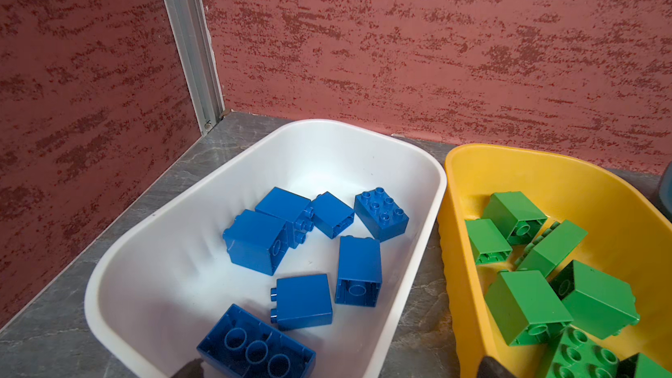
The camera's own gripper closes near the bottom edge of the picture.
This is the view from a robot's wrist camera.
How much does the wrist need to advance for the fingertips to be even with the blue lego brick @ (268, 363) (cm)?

approx. 4.7 cm

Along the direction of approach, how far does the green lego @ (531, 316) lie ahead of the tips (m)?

approx. 0.072 m

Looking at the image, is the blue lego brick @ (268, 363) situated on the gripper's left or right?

left

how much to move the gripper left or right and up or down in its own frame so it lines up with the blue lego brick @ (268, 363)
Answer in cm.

left 4.1 cm / down 5.6 cm

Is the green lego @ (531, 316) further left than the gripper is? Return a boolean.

false

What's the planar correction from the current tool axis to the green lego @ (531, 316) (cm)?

right 12.8 cm / down 4.9 cm

